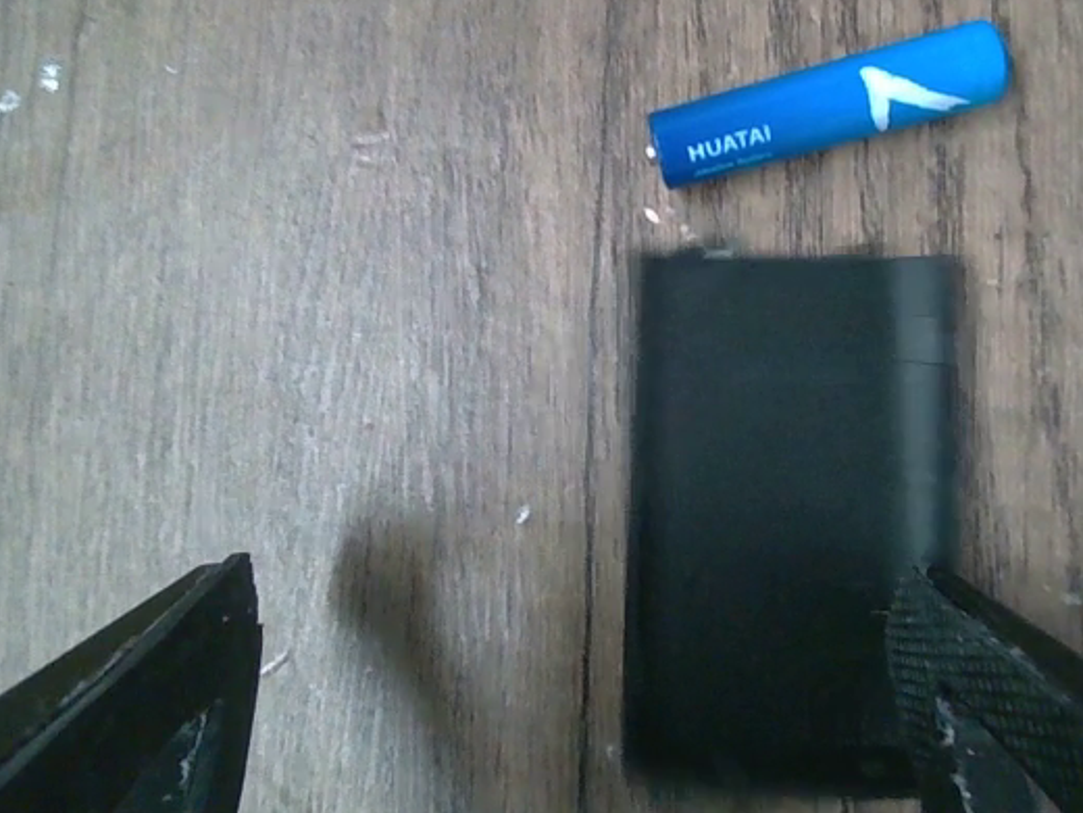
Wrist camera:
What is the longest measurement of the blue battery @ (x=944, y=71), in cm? 4.3 cm
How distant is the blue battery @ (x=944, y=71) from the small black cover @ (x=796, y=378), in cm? 4.1 cm
